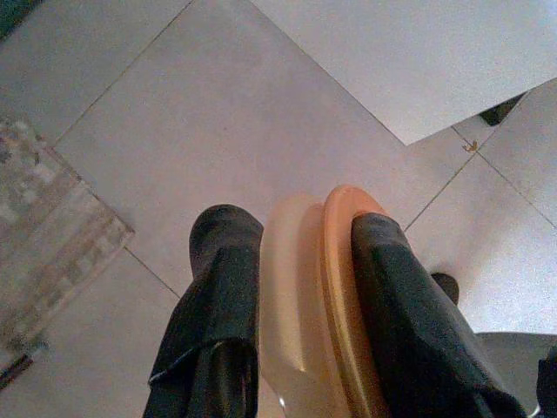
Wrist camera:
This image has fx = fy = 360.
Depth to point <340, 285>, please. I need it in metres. 0.071
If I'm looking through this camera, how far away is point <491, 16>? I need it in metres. 0.279
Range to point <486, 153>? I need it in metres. 0.628
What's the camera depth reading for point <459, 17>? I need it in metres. 0.303
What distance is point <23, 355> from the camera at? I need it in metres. 0.618
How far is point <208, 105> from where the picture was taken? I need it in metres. 0.638
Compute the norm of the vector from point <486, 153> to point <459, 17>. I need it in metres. 0.394
